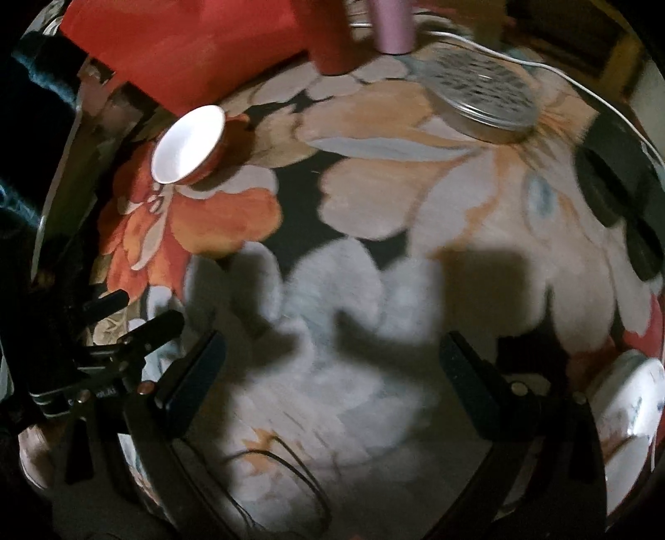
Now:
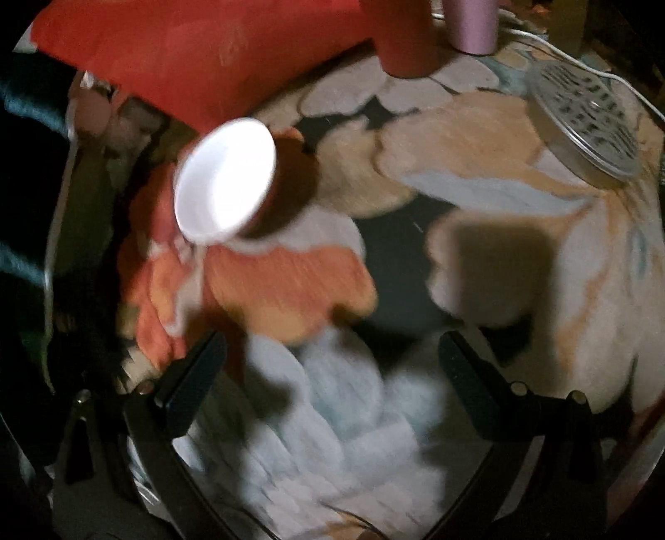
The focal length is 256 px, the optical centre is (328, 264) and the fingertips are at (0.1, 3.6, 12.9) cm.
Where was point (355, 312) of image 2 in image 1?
[266, 231]
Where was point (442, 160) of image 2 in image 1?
[340, 128]
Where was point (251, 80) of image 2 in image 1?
[218, 79]
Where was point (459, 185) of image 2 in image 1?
[351, 144]
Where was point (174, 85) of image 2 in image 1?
[161, 80]
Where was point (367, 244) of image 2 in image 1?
[279, 185]
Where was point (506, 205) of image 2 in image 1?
[388, 155]
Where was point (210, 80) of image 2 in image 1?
[187, 78]
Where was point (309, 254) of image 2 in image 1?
[239, 194]
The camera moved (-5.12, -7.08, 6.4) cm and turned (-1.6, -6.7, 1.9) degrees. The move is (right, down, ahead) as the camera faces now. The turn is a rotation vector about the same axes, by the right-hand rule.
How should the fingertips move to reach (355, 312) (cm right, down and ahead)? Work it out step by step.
Same point in image 1: (266, 231)
Lens distortion: small
Without the rotation = (266, 231) rotated by (1.6, 6.7, -1.9) degrees = (296, 226)
Shift in y = 226 - 312 = -86 px
Pixels from centre = 226 - 264 = -38 px
Depth = (focal length · move down - pixels from centre · move ahead) / shift = (256 · (-7.08) - (-38) · 6.4) / (-86) = (-1812.48 - (-243.2)) / (-86) = -1569.28 / (-86) = 18.2 cm
Right of the camera = (x - centre x) · depth / focal length = (355 - 328) · 18.2 / 256 = 1.9 cm
Down from the camera = (y - centre y) · depth / focal length = (312 - 264) · 18.2 / 256 = 3.4 cm
From the fingertips = (right, down, depth) - fingertips = (1.9, 3.4, 18.2) - (0.1, 3.6, 12.9) = (1.8, -0.2, 5.3) cm
If I closed now, would that point be between the fingertips? no
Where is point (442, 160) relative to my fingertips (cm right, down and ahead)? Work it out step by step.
Same point in image 1: (340, 128)
Lens distortion: too large to triangulate
Depth ≈ 17.3 cm
Right of the camera ≈ 8.8 cm
Down from the camera ≈ -8.0 cm
From the fingertips = (right, down, depth) - fingertips = (8.8, -8.0, 17.3) - (0.1, 3.6, 12.9) = (8.7, -11.6, 4.4) cm
If I closed now, would that point be between the fingertips? no
